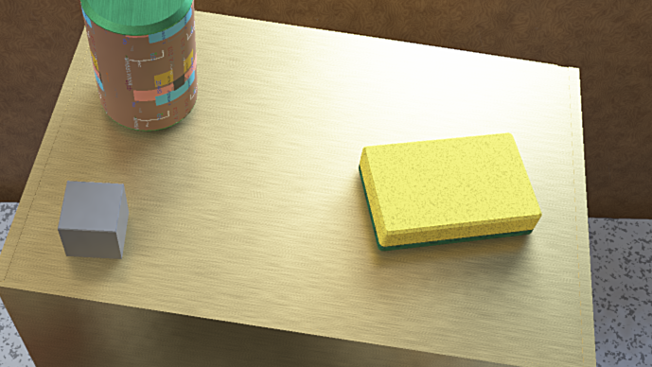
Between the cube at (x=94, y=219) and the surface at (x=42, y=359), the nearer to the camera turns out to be the cube at (x=94, y=219).
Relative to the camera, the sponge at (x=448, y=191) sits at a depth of sixty centimetres.
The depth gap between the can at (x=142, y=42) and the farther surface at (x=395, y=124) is eleven centimetres.
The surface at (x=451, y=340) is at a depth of fifty-six centimetres.
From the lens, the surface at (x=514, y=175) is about sixty-one centimetres away.
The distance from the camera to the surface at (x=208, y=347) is fifty-nine centimetres.
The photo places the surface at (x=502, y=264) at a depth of sixty centimetres.
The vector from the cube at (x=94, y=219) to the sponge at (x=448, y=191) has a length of twenty-four centimetres.
